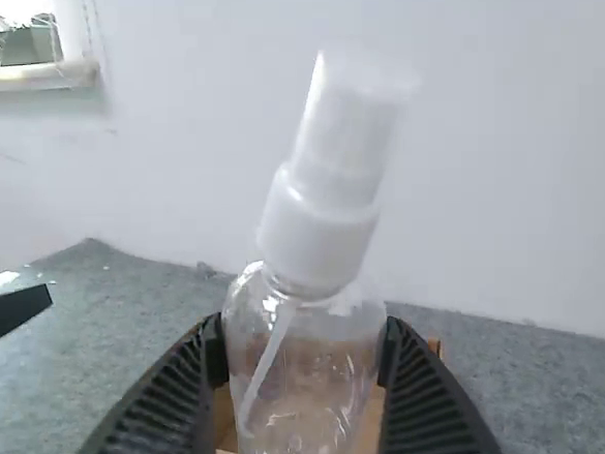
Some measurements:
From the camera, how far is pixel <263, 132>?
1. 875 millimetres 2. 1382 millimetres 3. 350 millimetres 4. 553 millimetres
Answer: 4.
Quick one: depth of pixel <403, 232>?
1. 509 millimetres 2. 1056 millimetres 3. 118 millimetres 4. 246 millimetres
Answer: 1.
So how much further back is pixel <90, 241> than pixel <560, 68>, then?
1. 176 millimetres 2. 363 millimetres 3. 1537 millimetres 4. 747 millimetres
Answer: 2.
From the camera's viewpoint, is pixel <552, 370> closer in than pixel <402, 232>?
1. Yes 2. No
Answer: 1.
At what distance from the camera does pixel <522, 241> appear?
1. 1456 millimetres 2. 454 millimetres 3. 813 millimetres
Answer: 2.
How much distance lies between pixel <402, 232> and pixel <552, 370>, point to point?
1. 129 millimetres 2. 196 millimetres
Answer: 2.
